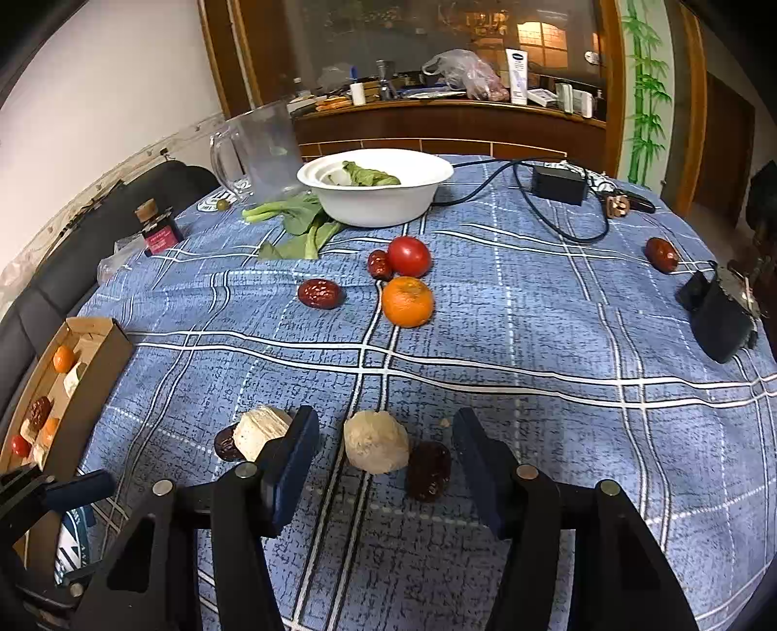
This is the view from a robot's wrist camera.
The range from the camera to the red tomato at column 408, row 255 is twenty centimetres.
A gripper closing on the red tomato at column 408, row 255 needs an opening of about three centimetres.
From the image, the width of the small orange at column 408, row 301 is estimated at three centimetres.
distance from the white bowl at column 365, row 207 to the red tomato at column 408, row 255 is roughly seven centimetres
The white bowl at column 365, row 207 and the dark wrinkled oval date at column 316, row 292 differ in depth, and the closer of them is the dark wrinkled oval date.
